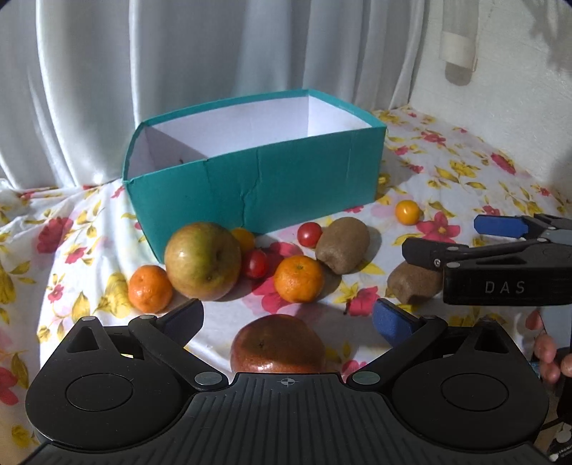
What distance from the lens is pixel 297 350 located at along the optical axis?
0.521ft

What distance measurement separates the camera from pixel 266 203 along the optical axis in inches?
11.07

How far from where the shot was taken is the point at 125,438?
0.114 ft

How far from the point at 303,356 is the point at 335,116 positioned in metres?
0.35

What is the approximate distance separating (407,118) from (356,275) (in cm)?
56.8

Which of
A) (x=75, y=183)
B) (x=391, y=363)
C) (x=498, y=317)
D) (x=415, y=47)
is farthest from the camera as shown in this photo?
(x=415, y=47)

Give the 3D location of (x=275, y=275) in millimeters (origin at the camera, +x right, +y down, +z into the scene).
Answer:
(-9, 35, 236)

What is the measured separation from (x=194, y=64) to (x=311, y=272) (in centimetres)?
40.9

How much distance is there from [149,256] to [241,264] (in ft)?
0.40

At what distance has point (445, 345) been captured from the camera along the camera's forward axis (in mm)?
78

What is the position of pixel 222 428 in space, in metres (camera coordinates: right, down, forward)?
(-0.013, 0.039, 0.043)

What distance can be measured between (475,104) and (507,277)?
675mm

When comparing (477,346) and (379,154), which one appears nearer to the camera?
(477,346)

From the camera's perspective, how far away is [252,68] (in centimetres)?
44.5

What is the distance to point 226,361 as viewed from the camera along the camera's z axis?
0.20 meters

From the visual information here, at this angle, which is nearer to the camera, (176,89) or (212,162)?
(212,162)

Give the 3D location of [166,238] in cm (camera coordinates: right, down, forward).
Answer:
(-12.2, 0.2, 25.6)

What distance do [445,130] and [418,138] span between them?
0.477ft

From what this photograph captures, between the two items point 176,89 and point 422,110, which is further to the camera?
point 422,110

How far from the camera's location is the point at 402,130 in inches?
21.64

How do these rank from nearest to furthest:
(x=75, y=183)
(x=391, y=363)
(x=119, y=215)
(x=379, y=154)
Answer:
(x=391, y=363), (x=379, y=154), (x=119, y=215), (x=75, y=183)

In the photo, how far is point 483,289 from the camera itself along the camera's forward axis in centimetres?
9.7

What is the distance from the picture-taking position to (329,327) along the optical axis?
22.2cm
